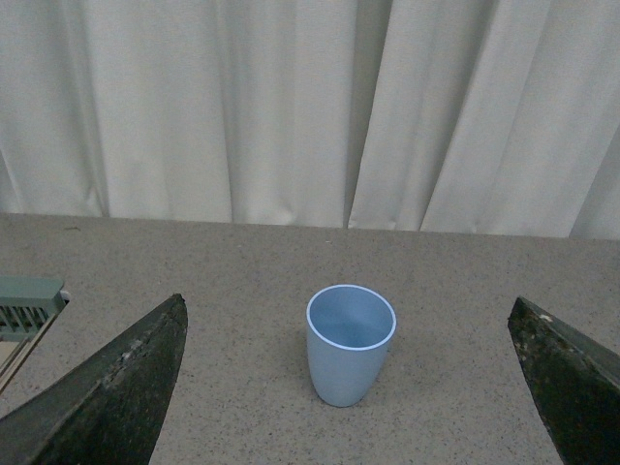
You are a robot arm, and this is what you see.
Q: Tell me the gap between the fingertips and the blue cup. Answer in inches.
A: roughly 11.8 inches
